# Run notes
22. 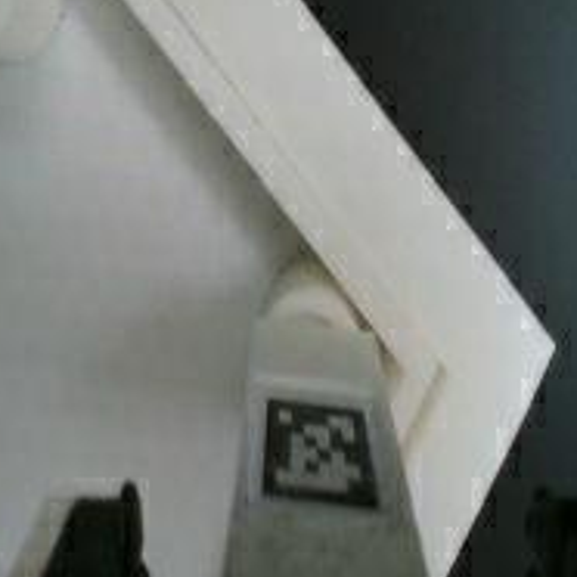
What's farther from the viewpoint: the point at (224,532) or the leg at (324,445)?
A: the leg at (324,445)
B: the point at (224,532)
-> B
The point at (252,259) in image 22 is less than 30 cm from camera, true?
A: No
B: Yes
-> B
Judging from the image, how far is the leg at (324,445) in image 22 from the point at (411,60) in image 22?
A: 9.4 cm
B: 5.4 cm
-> A
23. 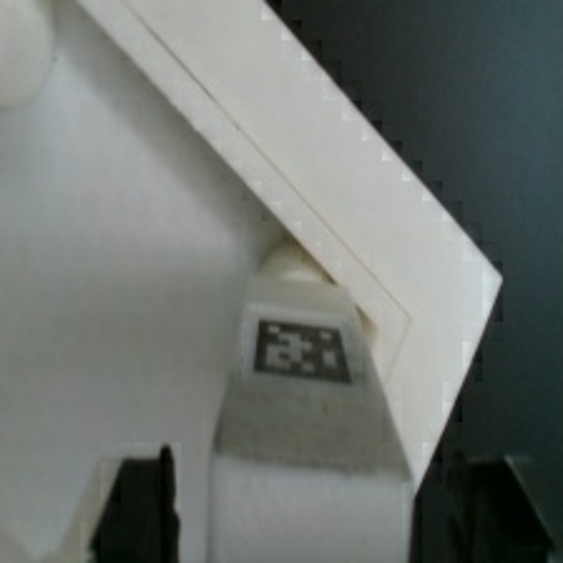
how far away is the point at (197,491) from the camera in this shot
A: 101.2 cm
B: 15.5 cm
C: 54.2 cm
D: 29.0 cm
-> B
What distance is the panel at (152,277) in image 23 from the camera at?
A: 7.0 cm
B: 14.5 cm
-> B
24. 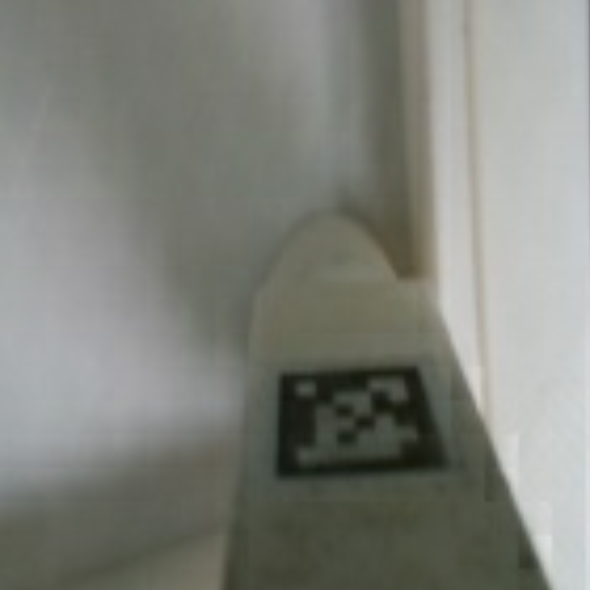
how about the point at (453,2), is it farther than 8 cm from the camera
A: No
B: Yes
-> B
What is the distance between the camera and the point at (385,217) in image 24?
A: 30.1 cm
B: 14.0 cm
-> B
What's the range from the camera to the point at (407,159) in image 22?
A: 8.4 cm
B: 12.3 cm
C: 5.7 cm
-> B
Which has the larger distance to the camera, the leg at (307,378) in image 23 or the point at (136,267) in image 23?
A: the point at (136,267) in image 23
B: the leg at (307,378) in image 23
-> A
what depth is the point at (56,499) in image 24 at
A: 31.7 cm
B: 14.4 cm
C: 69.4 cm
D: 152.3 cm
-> B
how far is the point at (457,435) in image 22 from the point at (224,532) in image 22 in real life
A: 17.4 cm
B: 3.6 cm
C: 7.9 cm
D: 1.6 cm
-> C
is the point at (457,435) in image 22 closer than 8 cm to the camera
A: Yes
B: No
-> B
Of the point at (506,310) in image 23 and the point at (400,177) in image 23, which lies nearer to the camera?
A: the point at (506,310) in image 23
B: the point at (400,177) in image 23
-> B
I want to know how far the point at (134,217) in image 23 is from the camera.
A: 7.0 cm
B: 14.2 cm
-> B
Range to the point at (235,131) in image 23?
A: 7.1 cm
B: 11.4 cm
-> B
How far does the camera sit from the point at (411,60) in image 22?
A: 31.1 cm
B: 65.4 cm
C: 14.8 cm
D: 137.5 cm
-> C
